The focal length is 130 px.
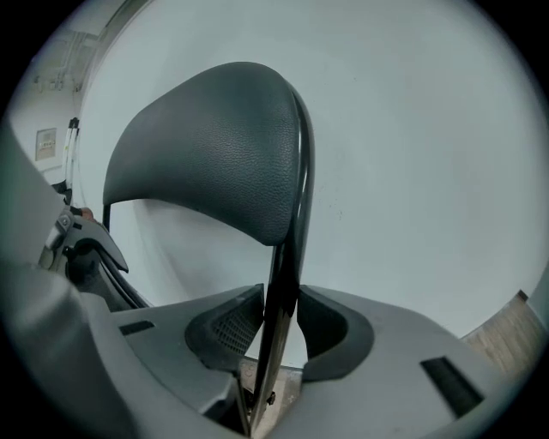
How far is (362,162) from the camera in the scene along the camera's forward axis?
0.13 metres

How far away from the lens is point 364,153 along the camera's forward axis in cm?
13.2

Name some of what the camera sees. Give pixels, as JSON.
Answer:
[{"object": "thin black frame tube", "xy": [283, 275]}, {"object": "padded backrest", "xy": [214, 145]}]

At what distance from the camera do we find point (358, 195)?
13.9 cm

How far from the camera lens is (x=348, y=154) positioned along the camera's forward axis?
0.13 m
